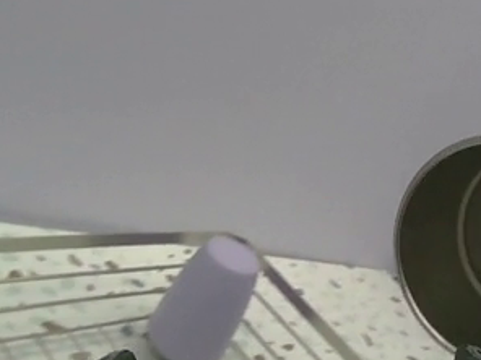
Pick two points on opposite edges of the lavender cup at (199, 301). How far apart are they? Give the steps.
Physical span ≈ 6.7 cm
Opposite edges: (172, 285), (237, 324)
Apparent span = √((237 − 172)² + (324 − 285)²) = 76 px
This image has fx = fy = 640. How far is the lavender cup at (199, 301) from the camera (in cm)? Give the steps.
Distance from the camera = focal length × physical span / apparent span = 640 × 6.7 / 76 = 56.4 cm
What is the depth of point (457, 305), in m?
0.232
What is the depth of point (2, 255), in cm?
59.9
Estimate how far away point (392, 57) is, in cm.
78.1
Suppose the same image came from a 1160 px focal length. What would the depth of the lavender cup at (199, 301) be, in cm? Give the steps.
Distance from the camera = focal length × physical span / apparent span = 1160 × 6.7 / 76 = 102.3 cm
